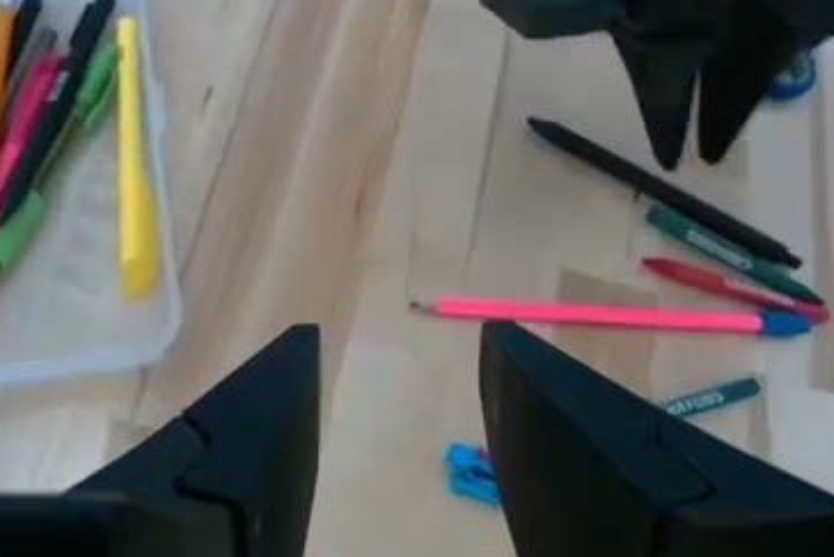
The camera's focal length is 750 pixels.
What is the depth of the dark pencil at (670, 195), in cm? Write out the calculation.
Real size ~ 14.3 cm
Opposite edges: (530, 119), (798, 265)
Size in pixels = sqrt((798 - 530)**2 + (265 - 119)**2) = 305 px
Distance = focal length * real size / size in pixels = 750 * 14.3 / 305 = 35.2 cm
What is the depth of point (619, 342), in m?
0.328
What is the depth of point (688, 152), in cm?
37.5
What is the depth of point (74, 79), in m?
0.338
